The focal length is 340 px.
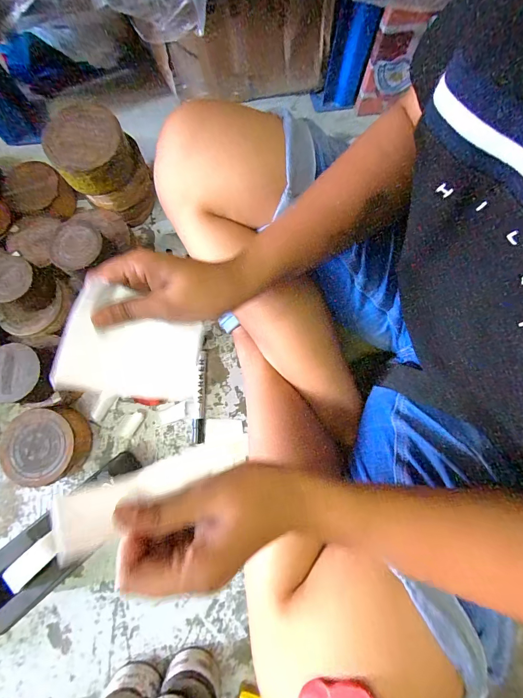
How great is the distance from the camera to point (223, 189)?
0.337m

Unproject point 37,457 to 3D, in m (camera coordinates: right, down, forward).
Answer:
(-0.297, 0.141, 0.452)

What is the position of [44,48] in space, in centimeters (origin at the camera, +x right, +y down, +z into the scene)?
(-34.7, -48.2, 50.3)

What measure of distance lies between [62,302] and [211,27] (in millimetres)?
439

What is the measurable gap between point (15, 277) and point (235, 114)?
0.349m

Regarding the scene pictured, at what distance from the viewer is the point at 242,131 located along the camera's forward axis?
1.106 ft

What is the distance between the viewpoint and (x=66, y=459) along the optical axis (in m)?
0.458

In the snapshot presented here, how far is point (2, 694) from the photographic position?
462 mm

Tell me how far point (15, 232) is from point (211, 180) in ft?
1.215

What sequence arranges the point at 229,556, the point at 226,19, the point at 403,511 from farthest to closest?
1. the point at 226,19
2. the point at 403,511
3. the point at 229,556

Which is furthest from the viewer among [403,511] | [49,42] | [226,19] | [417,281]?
[49,42]

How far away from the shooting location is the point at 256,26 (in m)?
0.454

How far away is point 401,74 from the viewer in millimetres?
480

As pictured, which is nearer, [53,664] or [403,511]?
[403,511]

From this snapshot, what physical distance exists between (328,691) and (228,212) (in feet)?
1.294

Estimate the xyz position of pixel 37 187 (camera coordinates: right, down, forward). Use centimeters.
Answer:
(-35.4, -25.7, 51.1)

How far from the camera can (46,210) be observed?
20.66 inches

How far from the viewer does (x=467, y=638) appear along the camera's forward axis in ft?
0.937

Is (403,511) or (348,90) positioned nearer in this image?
(403,511)

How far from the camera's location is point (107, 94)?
60.4 cm

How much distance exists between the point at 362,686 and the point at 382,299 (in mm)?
329

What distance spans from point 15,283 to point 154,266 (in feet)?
1.004

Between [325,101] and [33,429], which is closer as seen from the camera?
[33,429]
